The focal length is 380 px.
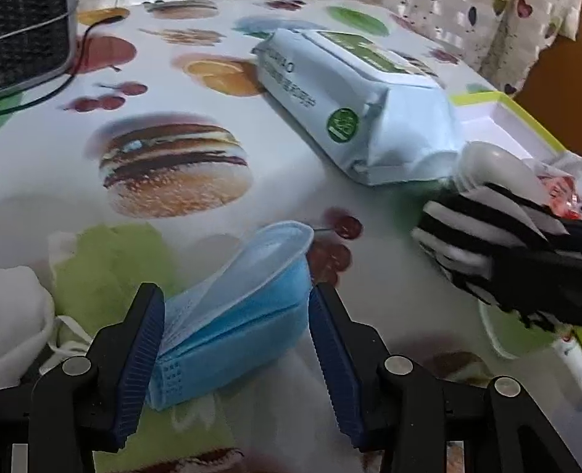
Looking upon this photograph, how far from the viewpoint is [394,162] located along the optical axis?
0.713ft

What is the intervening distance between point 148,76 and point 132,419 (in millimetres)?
286

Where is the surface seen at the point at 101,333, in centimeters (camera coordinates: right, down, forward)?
(-4.7, 2.6, 8.6)

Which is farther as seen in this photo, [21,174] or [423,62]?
[423,62]

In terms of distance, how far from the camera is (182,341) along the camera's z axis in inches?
4.38

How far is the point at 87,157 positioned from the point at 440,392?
22.8 centimetres

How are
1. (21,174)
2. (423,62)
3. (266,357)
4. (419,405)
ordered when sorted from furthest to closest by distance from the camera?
1. (423,62)
2. (21,174)
3. (266,357)
4. (419,405)

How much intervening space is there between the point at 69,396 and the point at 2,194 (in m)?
0.179

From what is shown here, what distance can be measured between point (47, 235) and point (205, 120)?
138 mm

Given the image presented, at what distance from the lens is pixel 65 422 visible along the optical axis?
0.057m

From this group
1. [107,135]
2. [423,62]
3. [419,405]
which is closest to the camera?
[419,405]

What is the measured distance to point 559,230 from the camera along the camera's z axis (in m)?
0.100

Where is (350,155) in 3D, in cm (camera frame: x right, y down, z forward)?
(3.8, -4.9, 23.3)

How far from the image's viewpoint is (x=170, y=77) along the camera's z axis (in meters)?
0.287

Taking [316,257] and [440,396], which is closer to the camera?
[440,396]

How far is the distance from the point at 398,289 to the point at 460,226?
0.107 m

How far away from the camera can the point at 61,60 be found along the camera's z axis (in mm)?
242

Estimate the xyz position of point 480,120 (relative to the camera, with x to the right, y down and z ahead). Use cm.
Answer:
(20.5, -11.5, 35.5)

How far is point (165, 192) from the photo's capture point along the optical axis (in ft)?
0.687

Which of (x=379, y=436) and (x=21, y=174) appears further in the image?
(x=21, y=174)

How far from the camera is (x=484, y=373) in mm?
182

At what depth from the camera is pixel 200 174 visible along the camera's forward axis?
22.4 cm

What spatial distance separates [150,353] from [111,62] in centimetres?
29.5
